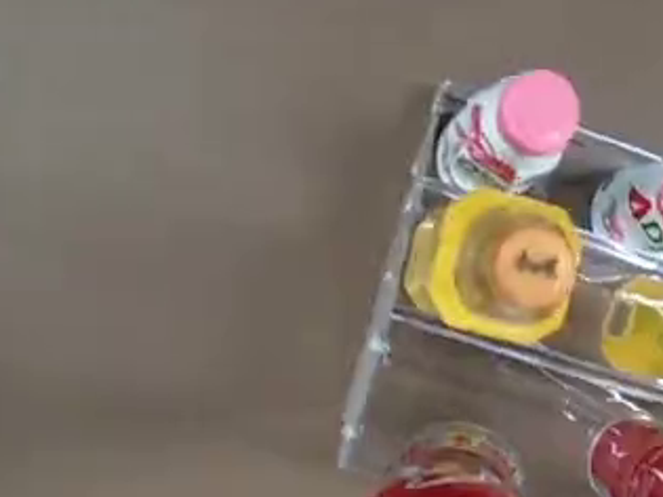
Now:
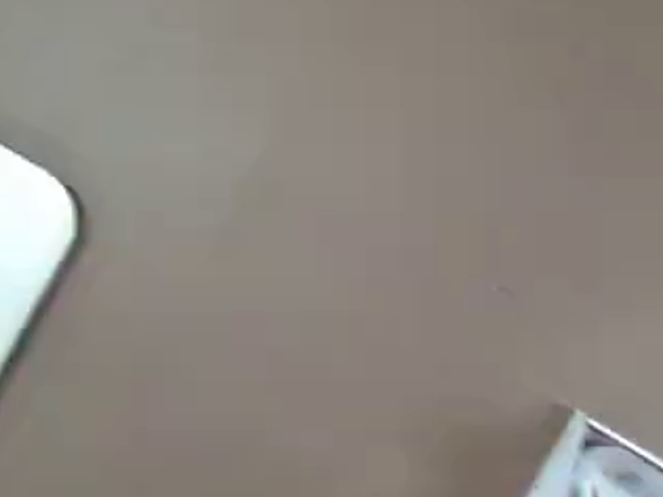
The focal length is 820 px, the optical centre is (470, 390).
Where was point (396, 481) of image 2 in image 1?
[281, 190]
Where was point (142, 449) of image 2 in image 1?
[24, 209]
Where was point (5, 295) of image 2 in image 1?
out of view
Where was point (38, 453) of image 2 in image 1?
out of view
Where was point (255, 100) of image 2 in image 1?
out of view
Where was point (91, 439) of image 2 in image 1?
out of view
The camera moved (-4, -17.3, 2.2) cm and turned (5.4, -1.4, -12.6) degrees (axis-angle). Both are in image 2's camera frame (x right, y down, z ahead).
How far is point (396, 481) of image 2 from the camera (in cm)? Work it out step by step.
In image 1: (281, 190)
Lens distortion: small
Without the rotation = (281, 190) rotated by (-5.4, 1.4, 12.6) degrees = (344, 237)
Parallax in y = 237 − 481 = -244 px
Pixels from centre = 237 − 390 = -153 px
Depth = (focal length × move down − pixels from centre × move ahead) ÷ parallax = (820 × (-17.3) − (-153) × 2.2) ÷ (-244) = (-14186 − (-336.6)) ÷ (-244) = -13849.4 ÷ (-244) = 56.8 cm
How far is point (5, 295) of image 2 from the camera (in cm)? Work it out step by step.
In image 1: out of view, so can't triangulate
Estimated depth ≈ 53.1 cm
